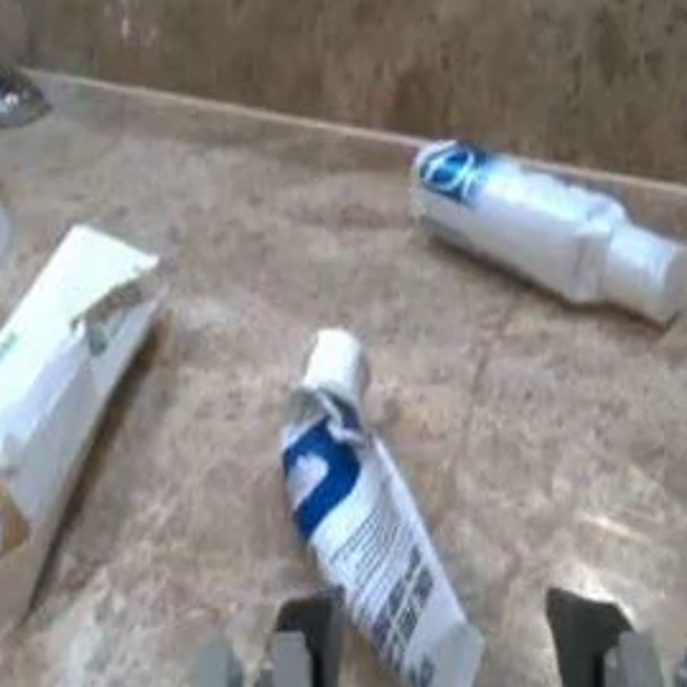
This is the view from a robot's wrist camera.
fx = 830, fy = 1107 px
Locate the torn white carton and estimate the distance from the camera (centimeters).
31,416, 27cm
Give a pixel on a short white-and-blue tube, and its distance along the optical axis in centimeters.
550,230, 35cm
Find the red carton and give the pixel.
red carton not found
